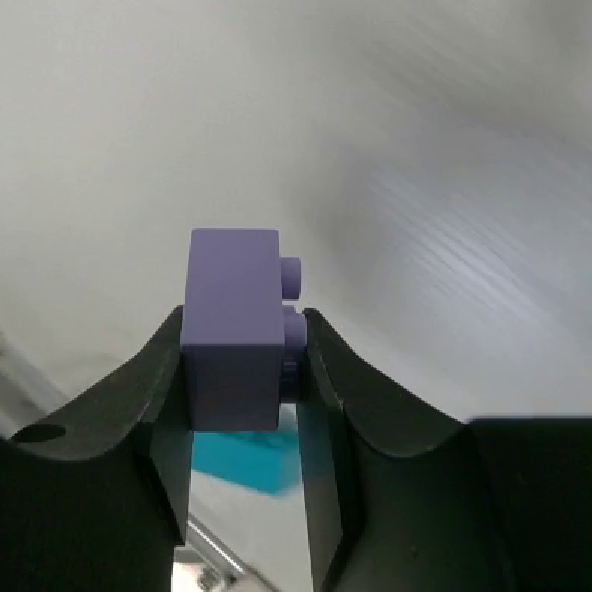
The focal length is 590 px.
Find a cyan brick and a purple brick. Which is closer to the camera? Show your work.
Cyan brick: pixel (248, 462), depth ≈ 26.0 cm
Purple brick: pixel (233, 299), depth ≈ 11.4 cm
Depths: 11.4 < 26.0
Closer to the camera: purple brick
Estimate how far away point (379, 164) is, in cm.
21.3
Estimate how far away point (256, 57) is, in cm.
21.9
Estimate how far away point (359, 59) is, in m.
0.202
